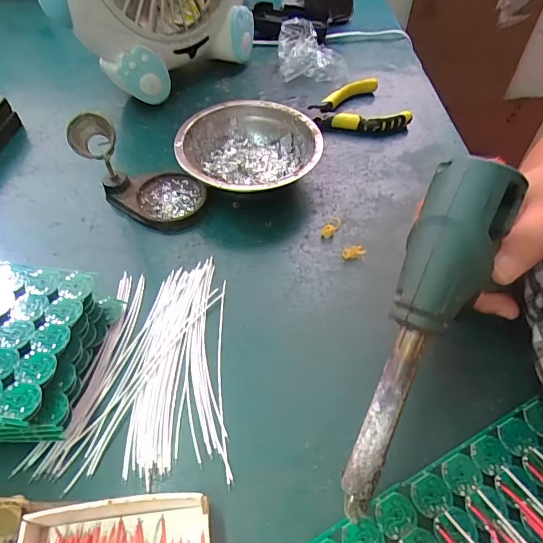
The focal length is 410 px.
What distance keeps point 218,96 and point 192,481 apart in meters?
0.389

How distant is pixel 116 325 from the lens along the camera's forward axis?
29.3 centimetres

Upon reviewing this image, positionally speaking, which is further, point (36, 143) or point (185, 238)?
point (36, 143)

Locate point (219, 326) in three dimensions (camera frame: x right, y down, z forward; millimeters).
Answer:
(-38, 40, 295)

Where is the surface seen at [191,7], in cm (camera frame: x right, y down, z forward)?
(-8.7, -28.8, 44.2)

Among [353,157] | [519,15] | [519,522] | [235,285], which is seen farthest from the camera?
[519,15]

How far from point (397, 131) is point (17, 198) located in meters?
0.374

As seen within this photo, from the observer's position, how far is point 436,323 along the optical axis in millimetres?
189

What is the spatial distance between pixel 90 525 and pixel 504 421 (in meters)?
0.245

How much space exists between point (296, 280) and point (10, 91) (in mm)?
424

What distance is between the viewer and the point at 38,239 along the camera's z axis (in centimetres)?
34.3

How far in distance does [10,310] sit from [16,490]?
10.3 cm

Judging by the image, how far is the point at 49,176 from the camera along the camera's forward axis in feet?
1.254

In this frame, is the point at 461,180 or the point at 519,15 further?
the point at 519,15

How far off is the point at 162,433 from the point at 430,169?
329 mm

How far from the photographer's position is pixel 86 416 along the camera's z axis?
254 millimetres

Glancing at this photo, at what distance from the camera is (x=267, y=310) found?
0.306m

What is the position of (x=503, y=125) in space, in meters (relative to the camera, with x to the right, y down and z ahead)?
(0.490, -0.308, 0.858)

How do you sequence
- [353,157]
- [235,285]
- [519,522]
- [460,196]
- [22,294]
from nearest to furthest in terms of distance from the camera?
[460,196], [519,522], [22,294], [235,285], [353,157]

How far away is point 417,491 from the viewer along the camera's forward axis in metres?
0.224

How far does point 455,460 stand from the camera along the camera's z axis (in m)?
0.233

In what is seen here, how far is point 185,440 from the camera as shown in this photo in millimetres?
247

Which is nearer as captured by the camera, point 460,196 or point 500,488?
point 460,196
